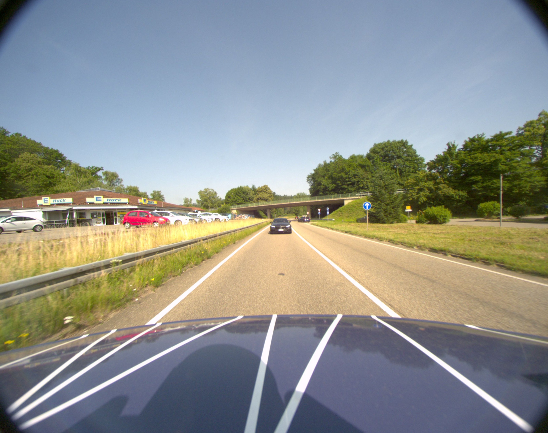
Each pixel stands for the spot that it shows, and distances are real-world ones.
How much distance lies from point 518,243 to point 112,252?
15073mm

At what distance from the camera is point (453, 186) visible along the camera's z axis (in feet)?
112

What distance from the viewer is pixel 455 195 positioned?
3281cm

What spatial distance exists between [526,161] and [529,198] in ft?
27.0

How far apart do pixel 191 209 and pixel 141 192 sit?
39.9m

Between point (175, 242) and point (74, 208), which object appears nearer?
point (175, 242)

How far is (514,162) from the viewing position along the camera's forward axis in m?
29.0

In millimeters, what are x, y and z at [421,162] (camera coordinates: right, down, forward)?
(42156, -16230, 55550)

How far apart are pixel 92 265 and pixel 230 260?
3.92m

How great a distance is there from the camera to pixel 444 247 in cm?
800

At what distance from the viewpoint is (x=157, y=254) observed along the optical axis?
5.27 meters

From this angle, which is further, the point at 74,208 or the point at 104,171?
the point at 104,171

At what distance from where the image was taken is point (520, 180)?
97.2 ft

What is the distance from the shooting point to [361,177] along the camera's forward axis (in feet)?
189

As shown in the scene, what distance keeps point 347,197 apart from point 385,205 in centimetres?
2622

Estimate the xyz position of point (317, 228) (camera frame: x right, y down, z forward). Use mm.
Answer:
(5205, 1261, 23615)

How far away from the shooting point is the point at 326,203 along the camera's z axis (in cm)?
5794

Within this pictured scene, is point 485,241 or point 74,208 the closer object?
point 485,241

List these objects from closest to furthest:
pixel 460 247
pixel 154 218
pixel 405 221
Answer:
1. pixel 460 247
2. pixel 154 218
3. pixel 405 221

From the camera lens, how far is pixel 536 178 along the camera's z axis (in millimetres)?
27822

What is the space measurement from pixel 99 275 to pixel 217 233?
734 centimetres

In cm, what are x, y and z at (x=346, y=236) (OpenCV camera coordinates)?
(553, 138, 1499)

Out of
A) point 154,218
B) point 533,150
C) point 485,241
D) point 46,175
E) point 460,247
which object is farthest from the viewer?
point 46,175
